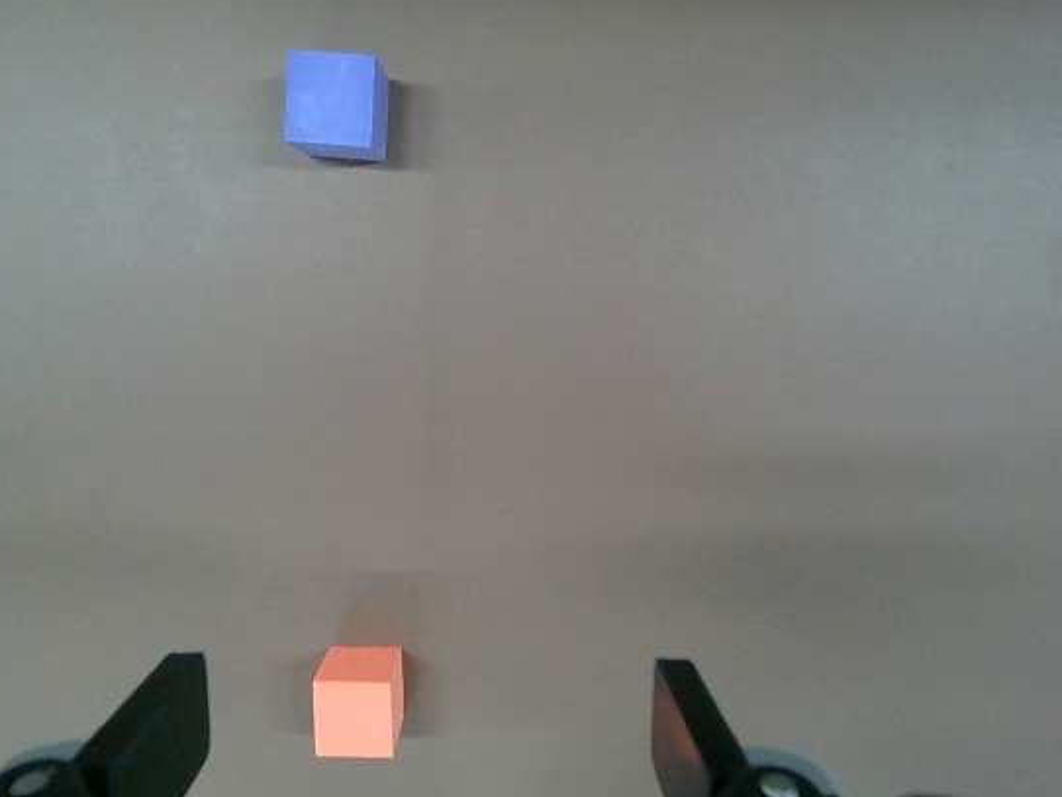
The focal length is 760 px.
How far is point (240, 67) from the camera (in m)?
0.56
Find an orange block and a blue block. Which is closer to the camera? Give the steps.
Orange block: at (357, 686), depth ≈ 57.8 cm
Blue block: at (336, 89), depth ≈ 50.7 cm
Depths: 50.7 < 57.8
Closer: blue block
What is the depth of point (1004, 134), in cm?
55.8
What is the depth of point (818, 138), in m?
0.56
